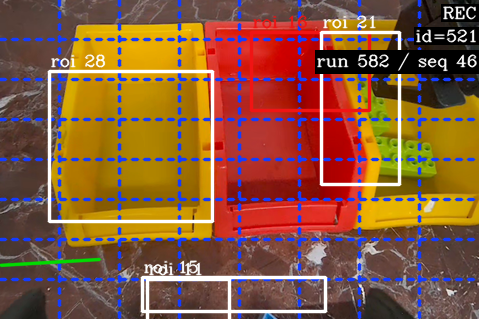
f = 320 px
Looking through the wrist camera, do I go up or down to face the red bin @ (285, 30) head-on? Head up to aim at the red bin @ (285, 30).
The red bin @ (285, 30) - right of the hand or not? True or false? True.
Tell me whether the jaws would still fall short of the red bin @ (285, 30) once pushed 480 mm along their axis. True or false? False.
